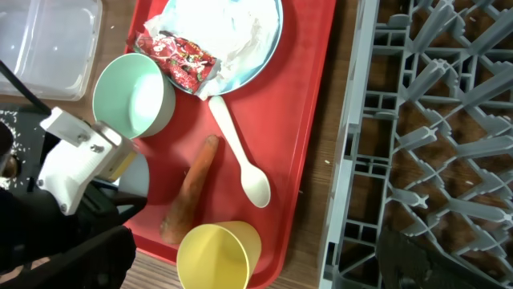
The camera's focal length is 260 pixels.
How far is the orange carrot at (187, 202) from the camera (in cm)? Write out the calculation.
Actual size ≈ 13.3 cm
Edges: (167, 243), (217, 146)
Apparent size = √((217 − 167)² + (243 − 146)²) = 109 px
Distance = focal length × actual size ÷ apparent size = 260 × 13.3 ÷ 109 = 31.7 cm
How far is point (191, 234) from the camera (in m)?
0.253
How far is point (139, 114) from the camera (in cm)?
39.3
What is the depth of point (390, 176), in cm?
28.2
